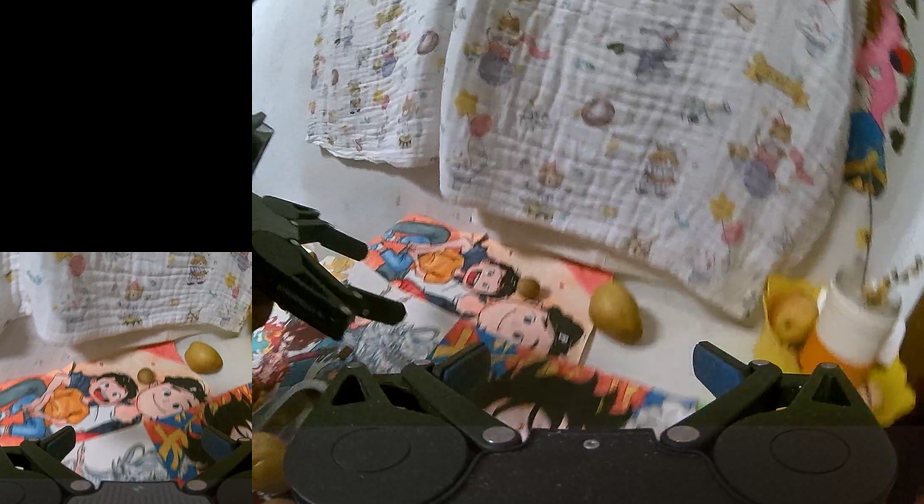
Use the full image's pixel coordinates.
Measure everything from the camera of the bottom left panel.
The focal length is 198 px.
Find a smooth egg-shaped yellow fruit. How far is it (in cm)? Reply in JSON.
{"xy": [203, 357], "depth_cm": 32.6}
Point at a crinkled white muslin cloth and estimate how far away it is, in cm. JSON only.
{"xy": [137, 261], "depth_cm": 24.6}
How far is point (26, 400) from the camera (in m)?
0.281
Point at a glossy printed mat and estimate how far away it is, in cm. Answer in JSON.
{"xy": [110, 397], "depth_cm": 30.6}
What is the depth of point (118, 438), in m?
0.248
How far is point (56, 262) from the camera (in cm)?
17.2
